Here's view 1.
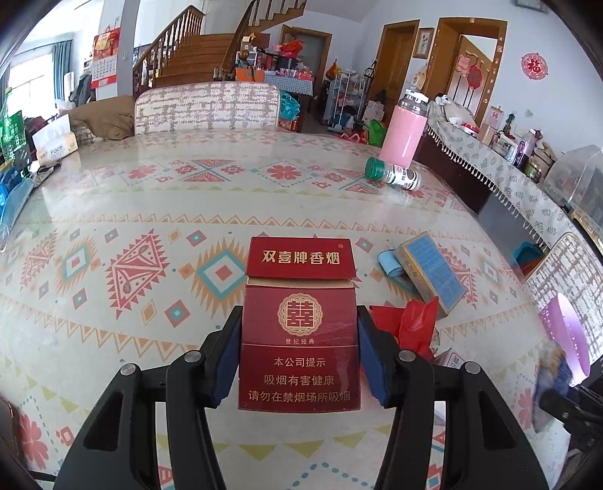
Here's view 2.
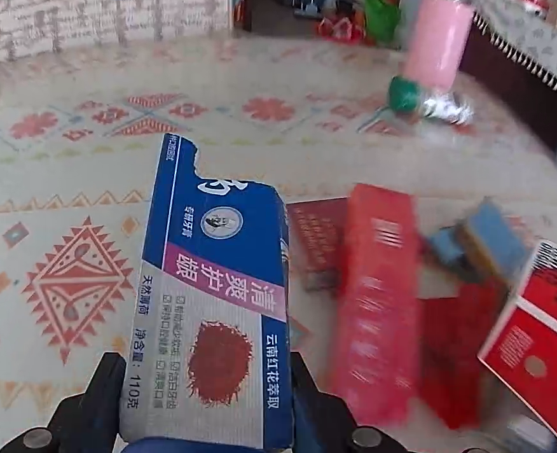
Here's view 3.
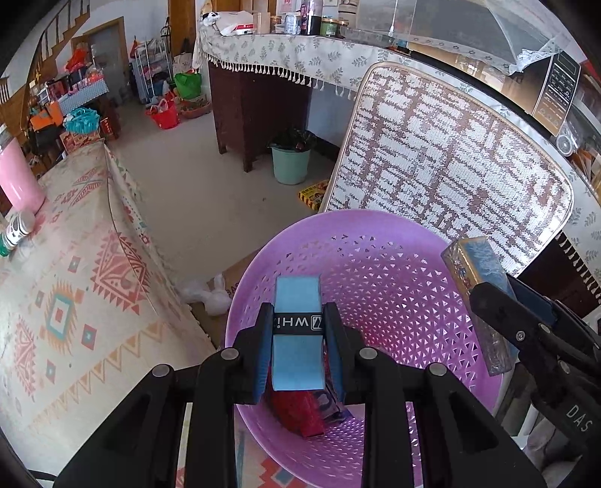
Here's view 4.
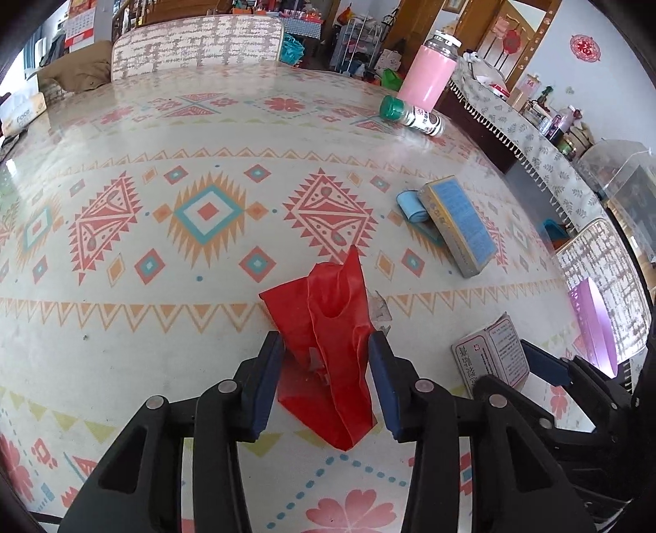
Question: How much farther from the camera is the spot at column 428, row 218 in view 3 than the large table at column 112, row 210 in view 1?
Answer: 11.3 cm

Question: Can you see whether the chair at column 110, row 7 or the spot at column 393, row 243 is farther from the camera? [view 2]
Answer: the chair at column 110, row 7

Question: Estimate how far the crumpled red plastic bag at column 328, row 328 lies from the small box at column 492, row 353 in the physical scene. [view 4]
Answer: 9.9 cm

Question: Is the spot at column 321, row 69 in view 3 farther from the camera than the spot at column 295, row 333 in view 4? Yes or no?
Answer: yes

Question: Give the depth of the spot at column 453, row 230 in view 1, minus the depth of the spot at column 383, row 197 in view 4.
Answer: 11.1 cm

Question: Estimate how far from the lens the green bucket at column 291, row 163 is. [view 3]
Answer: 123.6 cm

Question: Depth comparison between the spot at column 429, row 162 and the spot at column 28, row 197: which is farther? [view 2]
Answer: the spot at column 429, row 162

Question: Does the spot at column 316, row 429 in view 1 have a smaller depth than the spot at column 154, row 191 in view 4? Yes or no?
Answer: yes

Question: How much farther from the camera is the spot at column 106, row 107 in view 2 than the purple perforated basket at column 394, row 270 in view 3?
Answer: 15.2 cm

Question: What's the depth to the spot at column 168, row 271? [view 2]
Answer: 11.8 cm

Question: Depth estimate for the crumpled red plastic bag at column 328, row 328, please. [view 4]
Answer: 11.6 cm

